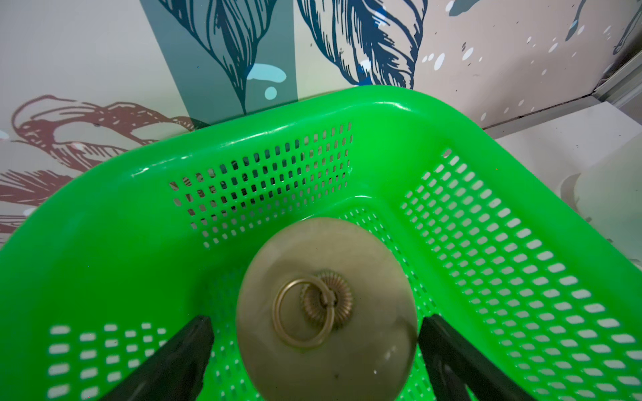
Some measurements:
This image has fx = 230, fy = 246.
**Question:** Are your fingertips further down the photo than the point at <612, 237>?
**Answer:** Yes

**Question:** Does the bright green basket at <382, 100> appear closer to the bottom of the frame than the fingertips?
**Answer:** No

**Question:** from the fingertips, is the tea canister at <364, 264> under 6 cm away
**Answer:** Yes

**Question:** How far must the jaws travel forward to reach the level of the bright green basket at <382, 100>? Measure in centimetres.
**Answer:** 11.4 cm

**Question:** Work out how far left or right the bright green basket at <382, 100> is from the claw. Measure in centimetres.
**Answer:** Right by 4.8 cm

